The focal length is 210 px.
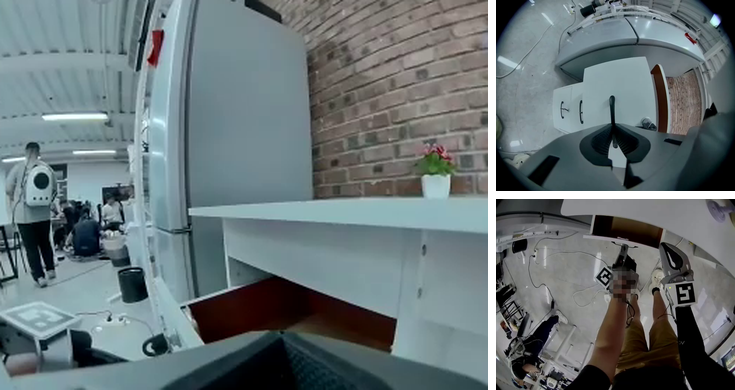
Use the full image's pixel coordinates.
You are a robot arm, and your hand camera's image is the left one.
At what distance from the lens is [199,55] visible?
625mm

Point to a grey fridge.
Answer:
[239,134]

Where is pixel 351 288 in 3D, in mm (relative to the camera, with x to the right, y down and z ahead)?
(95, 83, 161)

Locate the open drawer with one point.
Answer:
[281,305]

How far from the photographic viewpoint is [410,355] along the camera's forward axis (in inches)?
4.11

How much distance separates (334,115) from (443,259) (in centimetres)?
84.9

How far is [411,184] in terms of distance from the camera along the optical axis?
0.54 meters

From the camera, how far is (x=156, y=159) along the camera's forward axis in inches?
28.15

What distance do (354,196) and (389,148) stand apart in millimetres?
218

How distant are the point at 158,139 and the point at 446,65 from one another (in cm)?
93.1

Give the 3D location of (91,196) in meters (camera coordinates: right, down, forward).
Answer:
(-3.605, -0.068, 4.662)

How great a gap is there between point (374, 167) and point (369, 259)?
647 mm

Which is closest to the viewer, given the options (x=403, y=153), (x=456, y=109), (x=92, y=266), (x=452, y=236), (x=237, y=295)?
(x=452, y=236)

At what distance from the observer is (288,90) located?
0.81m

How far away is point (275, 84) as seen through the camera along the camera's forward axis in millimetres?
774

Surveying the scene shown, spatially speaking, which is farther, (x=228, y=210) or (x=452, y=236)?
(x=228, y=210)

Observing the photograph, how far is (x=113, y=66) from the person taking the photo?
2.78 metres

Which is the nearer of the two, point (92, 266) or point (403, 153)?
point (403, 153)

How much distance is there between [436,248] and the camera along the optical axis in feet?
0.33
